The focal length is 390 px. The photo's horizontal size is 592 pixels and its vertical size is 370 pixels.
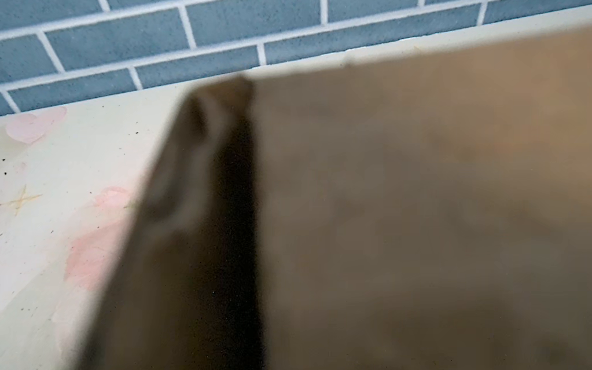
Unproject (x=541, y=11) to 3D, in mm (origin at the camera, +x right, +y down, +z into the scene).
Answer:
(245, -156, 417)

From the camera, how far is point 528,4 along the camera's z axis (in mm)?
411

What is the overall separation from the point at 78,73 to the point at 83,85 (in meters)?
0.01

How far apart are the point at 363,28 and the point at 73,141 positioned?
0.28 m

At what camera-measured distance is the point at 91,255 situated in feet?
0.78

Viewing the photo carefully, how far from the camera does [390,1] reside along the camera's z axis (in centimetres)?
39.2

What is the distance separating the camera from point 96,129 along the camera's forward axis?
33.1 centimetres

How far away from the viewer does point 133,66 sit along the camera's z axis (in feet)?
1.30

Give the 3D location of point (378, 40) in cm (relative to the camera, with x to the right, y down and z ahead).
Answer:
(8.2, -13.0, 41.3)

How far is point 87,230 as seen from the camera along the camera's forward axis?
0.25 meters

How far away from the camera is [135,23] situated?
1.221 feet

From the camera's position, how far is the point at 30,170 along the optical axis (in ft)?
0.99

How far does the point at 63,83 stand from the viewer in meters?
0.40

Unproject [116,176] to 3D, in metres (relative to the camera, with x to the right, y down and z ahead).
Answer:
(-0.131, -0.003, 0.286)
